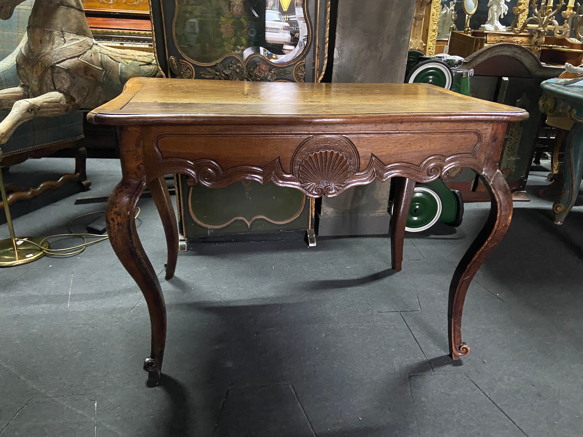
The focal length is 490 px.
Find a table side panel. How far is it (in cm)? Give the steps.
Location: (318, 154)
Endpoints: (146, 157), (499, 148)
Span in the image = sqrt((499 - 146)^2 + (157 - 148)^2) = 353 px
Physical span: about 88.9 cm
Distance from the camera = focal length * physical span / span in the image = 490 * 88.9 / 353 = 123.4 cm
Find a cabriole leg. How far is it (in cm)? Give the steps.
Location: (133, 243)
Endpoints: (120, 132), (157, 381)
Span in the image = sqrt((157 - 120)^2 + (381 - 132)^2) = 252 px
Physical span: about 62.1 cm
Distance from the camera = focal length * physical span / span in the image = 490 * 62.1 / 252 = 120.8 cm
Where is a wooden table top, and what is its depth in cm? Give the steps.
Location: (290, 102)
Endpoints: (94, 109), (524, 112)
Span in the image = sqrt((524 - 94)^2 + (112 - 109)^2) = 430 px
Physical span: about 112.7 cm
Distance from the camera = focal length * physical span / span in the image = 490 * 112.7 / 430 = 128.4 cm
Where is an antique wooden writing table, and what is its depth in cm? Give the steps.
Location: (298, 158)
Endpoints: (123, 162), (501, 148)
Span in the image = sqrt((501 - 123)^2 + (162 - 148)^2) = 378 px
Physical span: about 95.9 cm
Distance from the camera = focal length * physical span / span in the image = 490 * 95.9 / 378 = 124.3 cm
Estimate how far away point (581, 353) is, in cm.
156.3
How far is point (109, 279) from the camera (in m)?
1.882
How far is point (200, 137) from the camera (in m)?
1.175
